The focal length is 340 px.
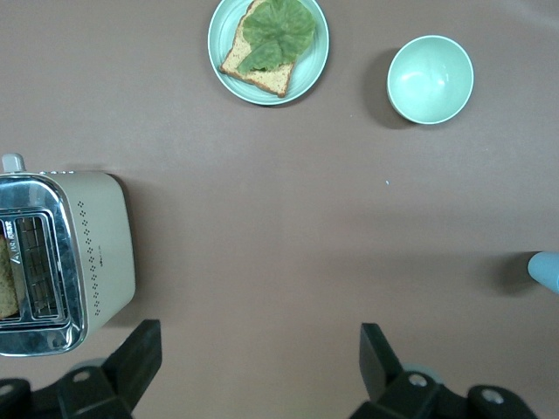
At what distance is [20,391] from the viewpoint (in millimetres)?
96

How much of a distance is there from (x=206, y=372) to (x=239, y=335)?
101 millimetres

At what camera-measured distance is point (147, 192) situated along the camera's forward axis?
60.9 cm

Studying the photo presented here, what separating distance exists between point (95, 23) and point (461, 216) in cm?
72.2

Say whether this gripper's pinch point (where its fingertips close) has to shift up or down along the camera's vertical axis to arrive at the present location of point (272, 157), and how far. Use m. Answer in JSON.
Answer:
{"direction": "up", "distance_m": 0.160}

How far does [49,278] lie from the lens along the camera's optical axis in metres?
0.460

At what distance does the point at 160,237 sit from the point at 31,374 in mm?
385

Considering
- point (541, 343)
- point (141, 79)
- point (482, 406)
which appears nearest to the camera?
point (482, 406)

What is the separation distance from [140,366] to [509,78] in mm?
692

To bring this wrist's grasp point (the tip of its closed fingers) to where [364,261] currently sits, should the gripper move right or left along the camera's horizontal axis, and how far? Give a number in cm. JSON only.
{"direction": "right", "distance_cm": 16.1}

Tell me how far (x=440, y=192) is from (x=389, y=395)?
571 mm

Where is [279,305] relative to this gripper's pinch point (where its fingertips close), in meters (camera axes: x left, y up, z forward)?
(-0.006, -0.109, 0.469)

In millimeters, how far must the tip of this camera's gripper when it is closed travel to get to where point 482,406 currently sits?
98

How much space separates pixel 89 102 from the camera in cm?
58.9

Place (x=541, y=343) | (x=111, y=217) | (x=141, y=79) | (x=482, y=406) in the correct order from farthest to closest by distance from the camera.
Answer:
1. (x=541, y=343)
2. (x=141, y=79)
3. (x=111, y=217)
4. (x=482, y=406)

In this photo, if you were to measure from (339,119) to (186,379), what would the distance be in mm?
569

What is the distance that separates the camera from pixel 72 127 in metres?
0.595

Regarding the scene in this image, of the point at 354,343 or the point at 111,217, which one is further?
the point at 354,343

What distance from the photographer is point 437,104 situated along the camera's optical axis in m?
0.563

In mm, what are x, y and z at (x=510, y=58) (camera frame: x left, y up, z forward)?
(-387, 262, 570)

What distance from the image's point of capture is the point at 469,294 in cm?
62.5

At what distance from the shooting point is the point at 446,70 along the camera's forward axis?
0.551 m

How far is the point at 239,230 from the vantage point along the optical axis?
61.6cm

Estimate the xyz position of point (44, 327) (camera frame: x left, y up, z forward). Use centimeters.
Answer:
(32.8, -15.8, 46.2)

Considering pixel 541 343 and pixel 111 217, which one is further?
pixel 541 343

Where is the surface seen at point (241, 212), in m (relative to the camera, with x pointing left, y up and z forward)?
(0.073, 0.001, 0.611)

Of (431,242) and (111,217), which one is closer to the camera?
(111,217)
